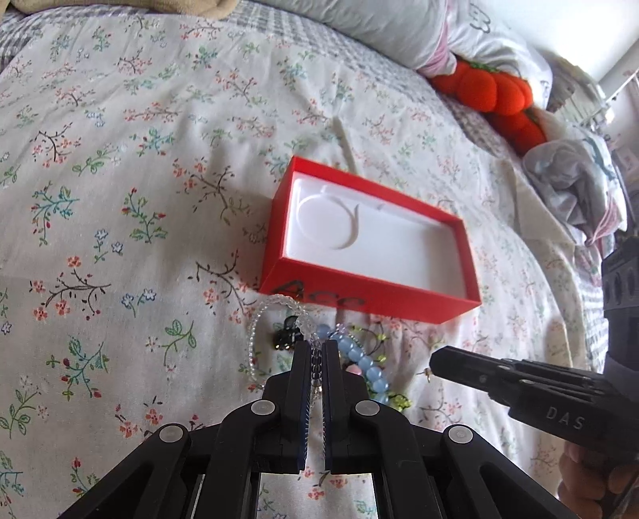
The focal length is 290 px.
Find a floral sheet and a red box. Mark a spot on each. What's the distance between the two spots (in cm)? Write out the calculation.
Floral sheet: at (149, 137), depth ~ 22.1 cm
Red box: at (349, 242), depth ~ 22.9 cm
Offset in the image plane ~ 20.8 cm
Depth offset = 22.9 - 22.1 = 0.8 cm
Total distance = sqrt(offset in the image plane**2 + depth offset**2) = sqrt(20.8**2 + 0.8**2) = 20.8 cm
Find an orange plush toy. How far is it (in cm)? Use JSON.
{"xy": [502, 96], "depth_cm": 61.9}
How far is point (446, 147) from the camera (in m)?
0.470
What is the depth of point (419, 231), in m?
0.261
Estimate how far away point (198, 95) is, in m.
0.289
